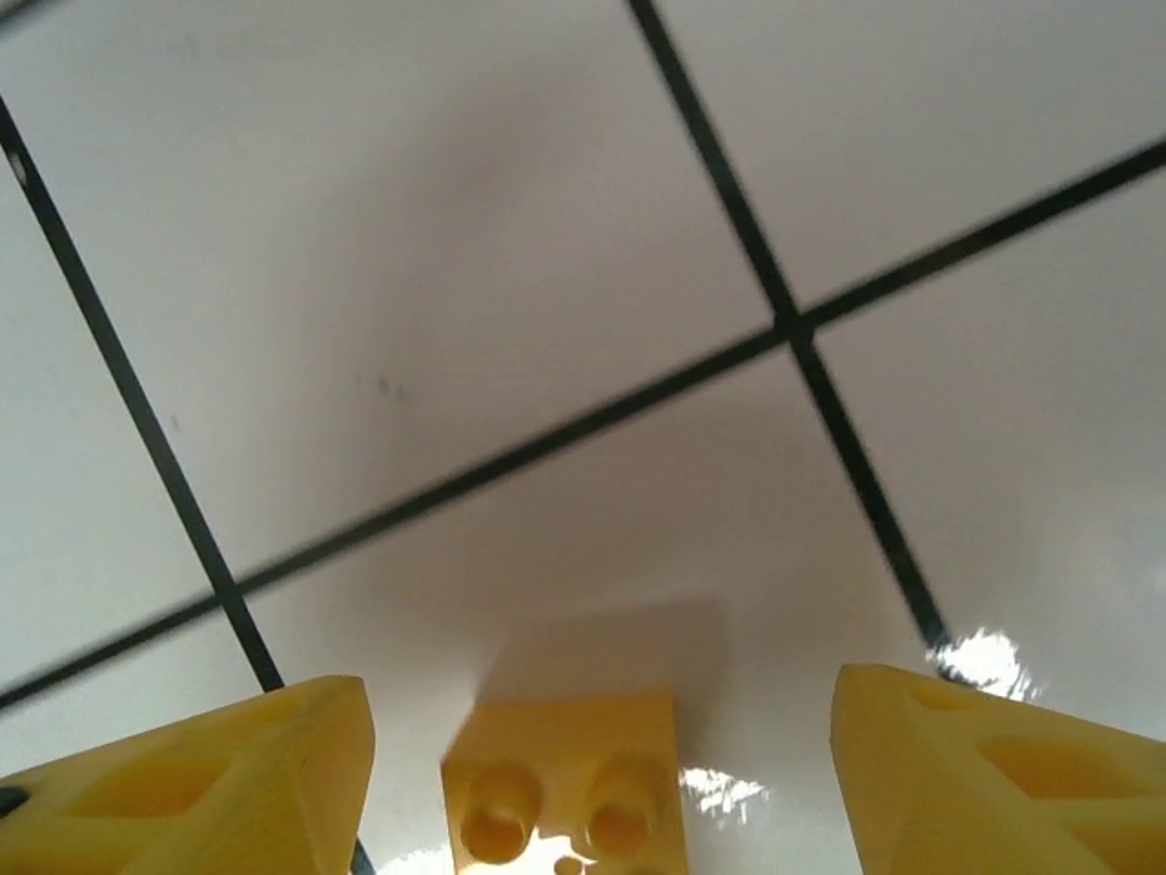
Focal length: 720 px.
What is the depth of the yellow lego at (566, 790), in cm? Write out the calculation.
Actual size ≈ 3.1 cm
Edges: (445, 798), (676, 783)
Size in the image = √((676 - 445)² + (798 - 783)²) = 231 px
Distance = focal length · actual size / size in the image = 720 · 3.1 / 231 = 9.7 cm
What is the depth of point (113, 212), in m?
0.116
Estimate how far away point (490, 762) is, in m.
0.098
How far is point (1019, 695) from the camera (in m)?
0.106
